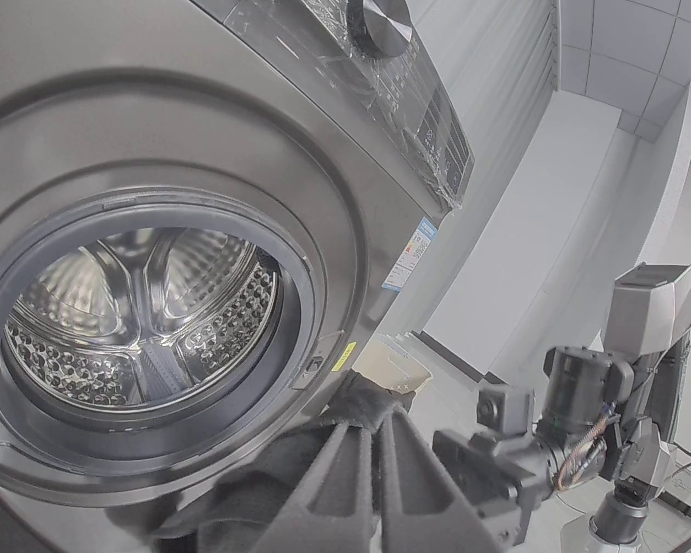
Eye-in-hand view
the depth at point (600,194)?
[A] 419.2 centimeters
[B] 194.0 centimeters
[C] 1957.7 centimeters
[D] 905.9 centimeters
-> B
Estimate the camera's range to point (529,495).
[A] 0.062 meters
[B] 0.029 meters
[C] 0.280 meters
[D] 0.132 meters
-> D
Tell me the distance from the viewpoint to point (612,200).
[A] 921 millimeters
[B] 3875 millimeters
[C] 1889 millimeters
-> C
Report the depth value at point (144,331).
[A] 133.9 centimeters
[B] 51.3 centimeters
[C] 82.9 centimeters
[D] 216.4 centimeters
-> B
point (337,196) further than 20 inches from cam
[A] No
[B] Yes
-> A
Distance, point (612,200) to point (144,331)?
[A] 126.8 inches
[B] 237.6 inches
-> A
